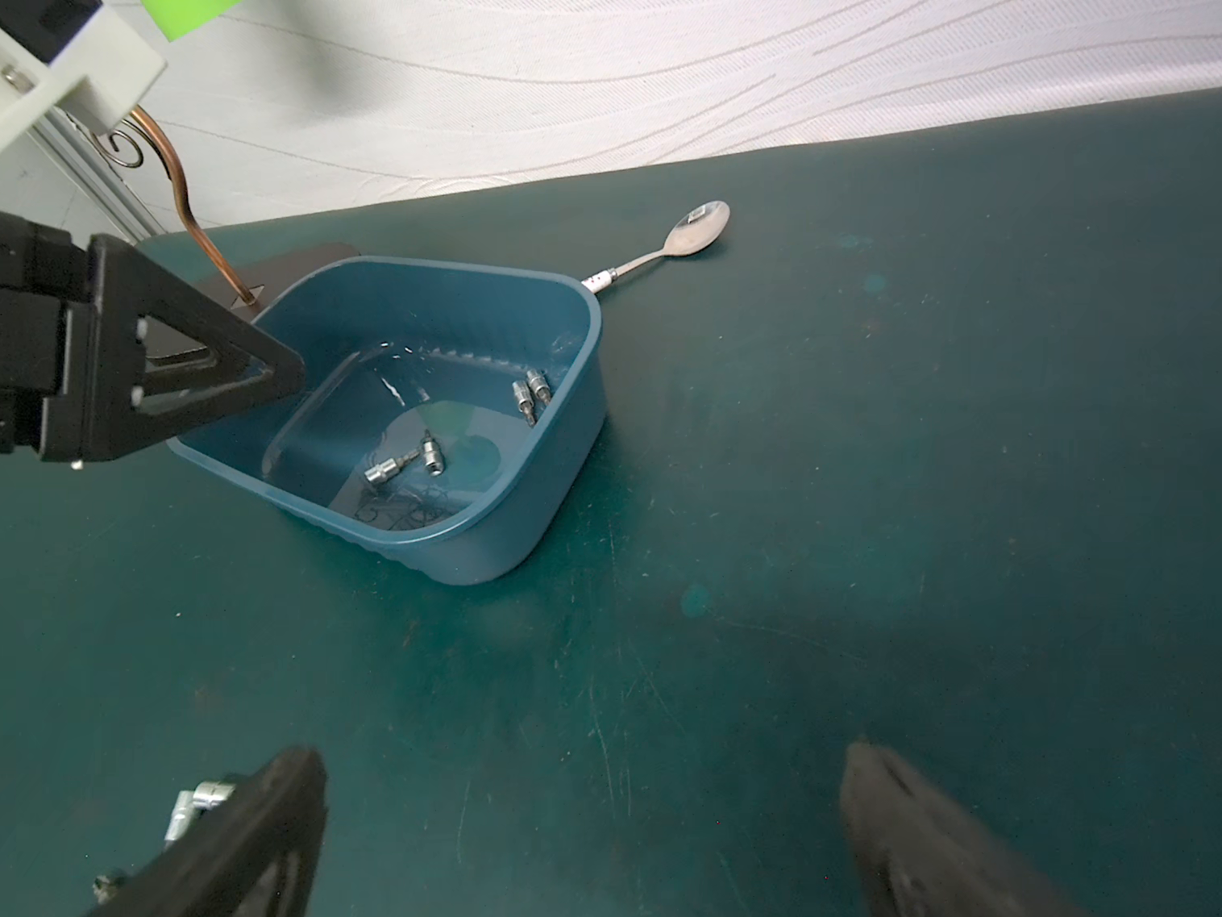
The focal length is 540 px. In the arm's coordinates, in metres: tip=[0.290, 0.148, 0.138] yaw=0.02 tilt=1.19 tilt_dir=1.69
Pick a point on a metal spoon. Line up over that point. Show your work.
Metal spoon: at (705, 219)
Going straight down, the gripper lands at: (655, 886)
Gap right in the image ≈ 0.074 m
Gap up in the image ≈ 0.372 m
Image right, in the arm's axes = (cos(yaw), sin(yaw)) = (cos(0.02), sin(0.02)) = (1.000, 0.020)
Image up, in the arm's axes = (-sin(yaw), cos(yaw)) = (-0.020, 1.000)
Move = gap right × image right + gap up × image up = 0.074 × (1.000, 0.020) + 0.372 × (-0.020, 1.000) = (0.067, 0.373) m
New position = tip + move = (0.290, 0.148) + (0.067, 0.373) = (0.357, 0.521) m
Distance to move = √(0.067² + 0.373²) = 0.379 m
Lined up to begin with (within 0.02 m)? 0.379 ≥ 0.02, so no
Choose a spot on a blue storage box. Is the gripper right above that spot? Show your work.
Blue storage box: at (415, 337)
Going straight down, the gripper lands at: (655, 886)
Gap right in the image ≈ -0.139 m
Gap up in the image ≈ 0.299 m
Image right, in the arm's axes = (cos(yaw), sin(yaw)) = (cos(0.02), sin(0.02)) = (1.000, 0.020)
Image up, in the arm's axes = (-sin(yaw), cos(yaw)) = (-0.020, 1.000)
Move = gap right × image right + gap up × image up = -0.139 × (1.000, 0.020) + 0.299 × (-0.020, 1.000) = (-0.145, 0.296) m
New position = tip + move = (0.290, 0.148) + (-0.145, 0.296) = (0.145, 0.444) m
Distance to move = √((-0.145)² + 0.296²) = 0.330 m
Lined up (within 0.02 m)? 0.330 ≥ 0.02, so no
